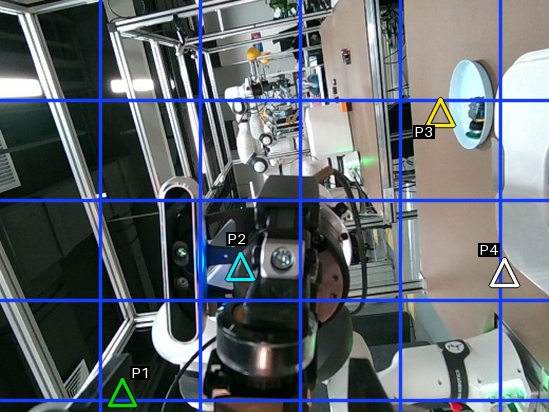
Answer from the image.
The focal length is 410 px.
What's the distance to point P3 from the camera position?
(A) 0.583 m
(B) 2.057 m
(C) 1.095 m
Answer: (C) 1.095 m
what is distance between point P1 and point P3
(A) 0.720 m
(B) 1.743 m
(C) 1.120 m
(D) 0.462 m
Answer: (C) 1.120 m
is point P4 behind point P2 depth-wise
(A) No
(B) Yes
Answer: (B) Yes
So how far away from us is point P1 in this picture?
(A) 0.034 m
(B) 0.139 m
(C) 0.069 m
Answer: (B) 0.139 m
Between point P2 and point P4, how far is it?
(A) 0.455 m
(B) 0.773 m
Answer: (B) 0.773 m
